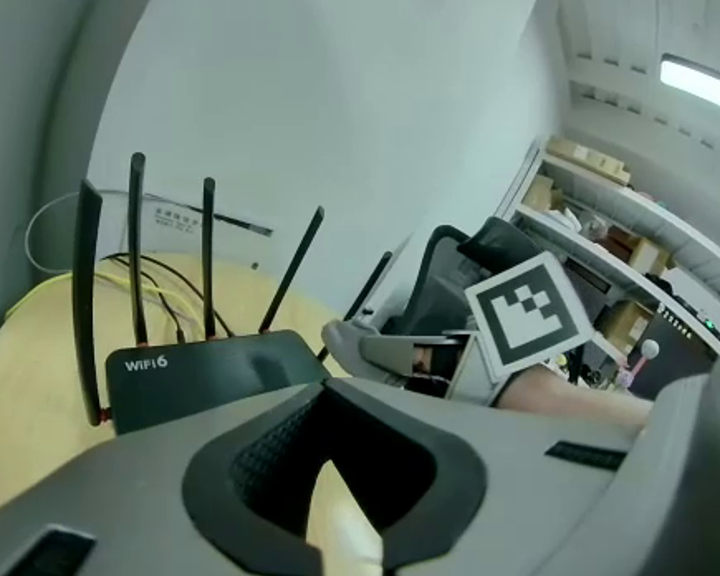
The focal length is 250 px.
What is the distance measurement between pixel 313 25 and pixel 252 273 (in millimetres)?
532

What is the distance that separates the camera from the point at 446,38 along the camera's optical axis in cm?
47.1

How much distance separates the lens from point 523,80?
38.86 inches

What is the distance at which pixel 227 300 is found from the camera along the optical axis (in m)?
0.398

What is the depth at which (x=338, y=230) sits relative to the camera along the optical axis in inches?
26.75

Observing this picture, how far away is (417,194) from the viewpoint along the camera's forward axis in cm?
78.4

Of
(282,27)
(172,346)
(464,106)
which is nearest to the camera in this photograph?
(172,346)

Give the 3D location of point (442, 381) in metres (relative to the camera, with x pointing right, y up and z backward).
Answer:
(0.065, -0.073, -0.191)

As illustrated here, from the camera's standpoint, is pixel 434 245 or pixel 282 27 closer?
pixel 282 27

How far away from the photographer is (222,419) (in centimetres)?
7.2

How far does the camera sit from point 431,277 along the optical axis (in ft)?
2.864

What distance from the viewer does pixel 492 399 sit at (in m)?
0.153

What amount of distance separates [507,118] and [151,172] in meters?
1.468

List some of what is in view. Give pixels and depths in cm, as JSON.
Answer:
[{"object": "antennas", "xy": [134, 270], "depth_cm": 15.7}]

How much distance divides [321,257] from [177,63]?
1.866 feet

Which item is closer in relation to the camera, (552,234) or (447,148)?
(447,148)

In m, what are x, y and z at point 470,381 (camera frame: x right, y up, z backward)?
(0.073, -0.063, -0.159)

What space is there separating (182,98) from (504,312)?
0.530 m
